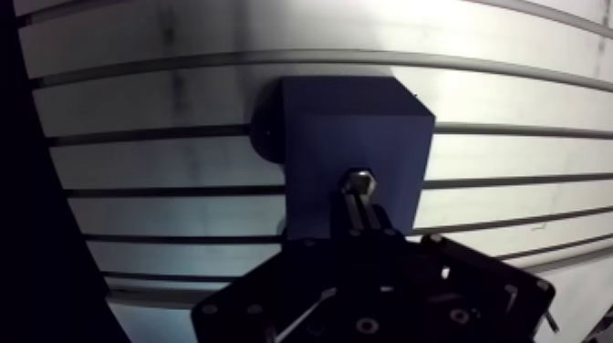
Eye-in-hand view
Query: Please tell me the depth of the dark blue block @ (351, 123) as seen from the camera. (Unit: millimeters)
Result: Somewhere near 162 mm.
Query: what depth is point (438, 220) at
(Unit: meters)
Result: Roughly 0.288 m from the viewpoint.
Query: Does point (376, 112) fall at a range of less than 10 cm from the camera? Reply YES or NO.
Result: NO
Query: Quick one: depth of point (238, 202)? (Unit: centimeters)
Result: Close to 26.9 cm.
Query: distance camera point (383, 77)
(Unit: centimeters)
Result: It's 21.6 cm away.
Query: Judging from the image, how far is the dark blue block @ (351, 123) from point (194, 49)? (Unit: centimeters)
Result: They're about 11.3 cm apart.
